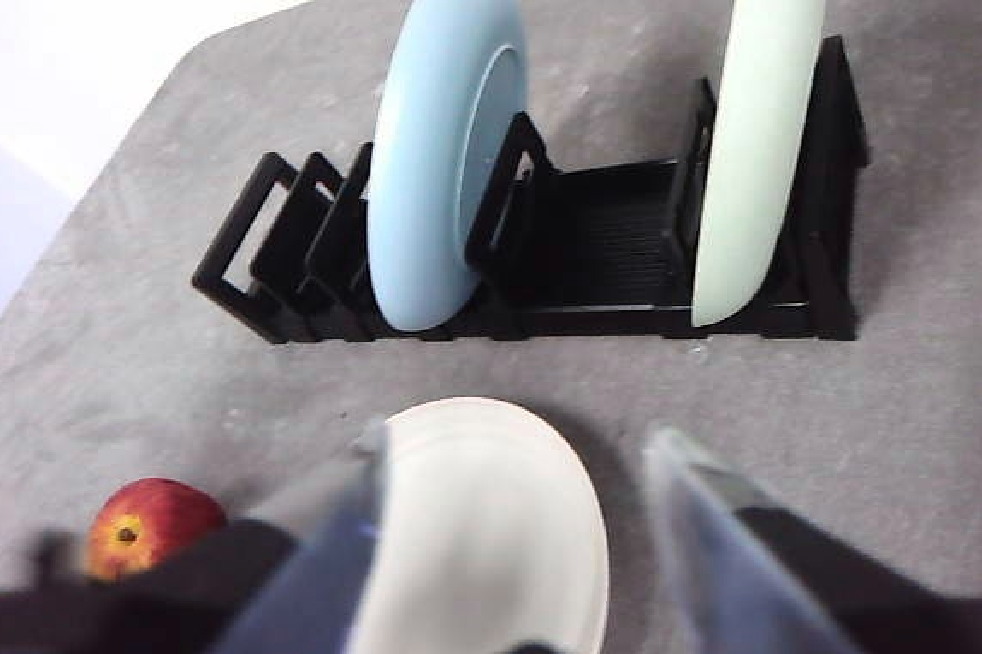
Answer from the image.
the apple near 153,517 offset left or right (millimetres): left by 201
the apple near 153,517 depth value (millimetres): 424
measured fingertip distance to the light blue plate near 457,81 (millimetres): 230
